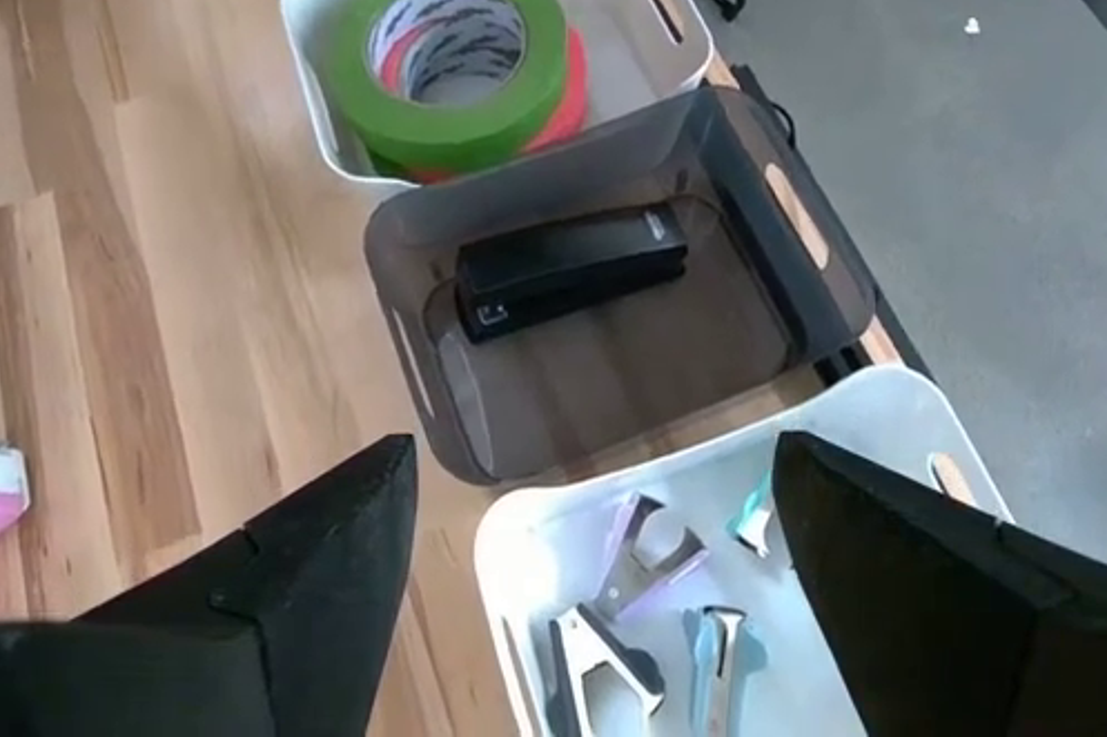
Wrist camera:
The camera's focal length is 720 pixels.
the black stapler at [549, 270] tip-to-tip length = 12 cm
